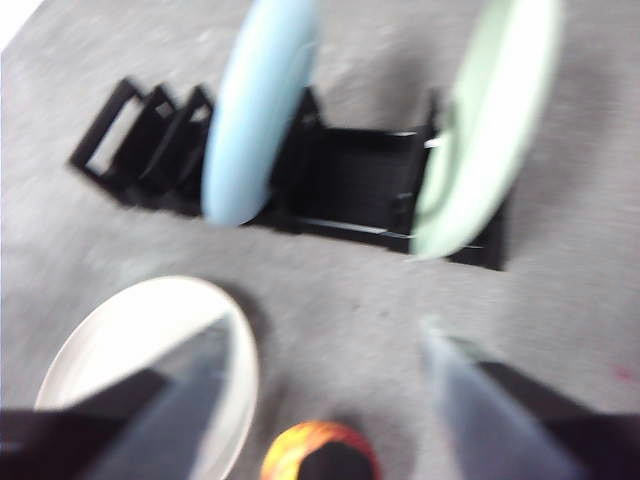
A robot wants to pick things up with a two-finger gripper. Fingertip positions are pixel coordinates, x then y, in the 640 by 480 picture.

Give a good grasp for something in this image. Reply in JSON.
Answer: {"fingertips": [[151, 274], [160, 324]]}

